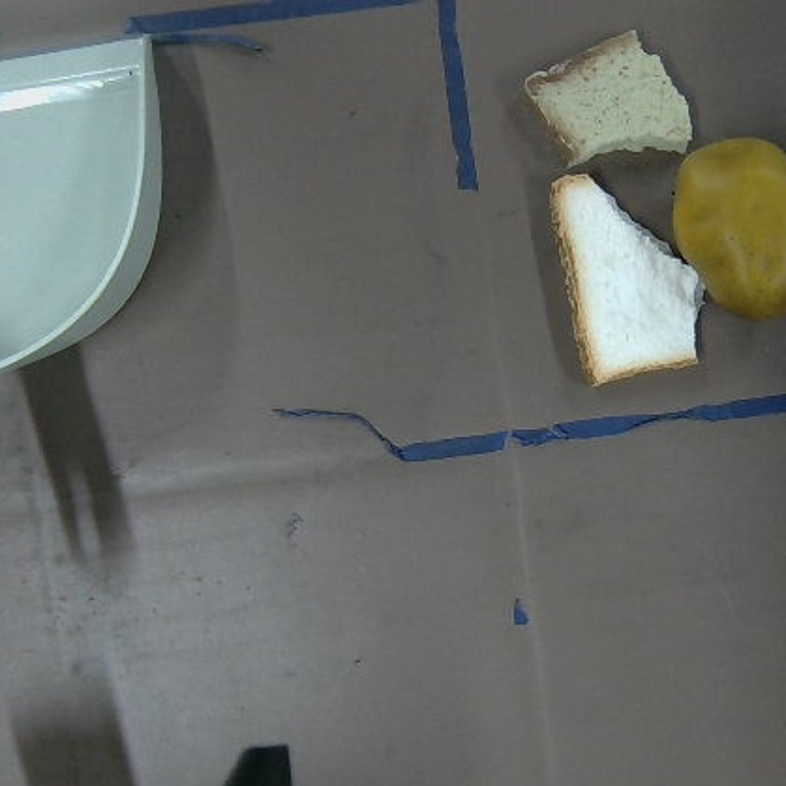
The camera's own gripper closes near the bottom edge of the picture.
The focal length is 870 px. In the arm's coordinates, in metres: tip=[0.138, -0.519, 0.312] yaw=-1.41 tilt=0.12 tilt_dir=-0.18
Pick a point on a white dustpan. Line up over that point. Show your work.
White dustpan: pixel (21, 160)
Spot straight below the gripper: (492, 556)
Gap right in the image ≈ -0.239 m
Gap up in the image ≈ 0.215 m
Image right, in the arm's axes = (cos(yaw), sin(yaw)) = (cos(-1.41), sin(-1.41)) = (0.160, -0.987)
Image up, in the arm's axes = (-sin(yaw), cos(yaw)) = (0.987, 0.160)
Move = gap right × image right + gap up × image up = -0.239 × (0.160, -0.987) + 0.215 × (0.987, 0.160) = (0.174, 0.270) m
Goal = tip + move = (0.138, -0.519) + (0.174, 0.270) = (0.312, -0.249) m
Length of the move = √(0.174² + 0.270²) = 0.321 m
Lined up before moving (within 0.02 m)? 0.321 ≥ 0.02, so no
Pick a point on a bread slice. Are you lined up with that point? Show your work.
Bread slice: pixel (633, 295)
Spot straight below the gripper: (492, 556)
Gap right in the image ≈ 0.076 m
Gap up in the image ≈ 0.137 m
Image right, in the arm's axes = (cos(yaw), sin(yaw)) = (cos(-1.41), sin(-1.41)) = (0.160, -0.987)
Image up, in the arm's axes = (-sin(yaw), cos(yaw)) = (0.987, 0.160)
Move = gap right × image right + gap up × image up = 0.076 × (0.160, -0.987) + 0.137 × (0.987, 0.160) = (0.147, -0.053) m
Goal = tip + move = (0.138, -0.519) + (0.147, -0.053) = (0.285, -0.572) m
Length of the move = √(0.147² + (-0.053)²) = 0.156 m
Lined up (within 0.02 m)? 0.156 ≥ 0.02, so no
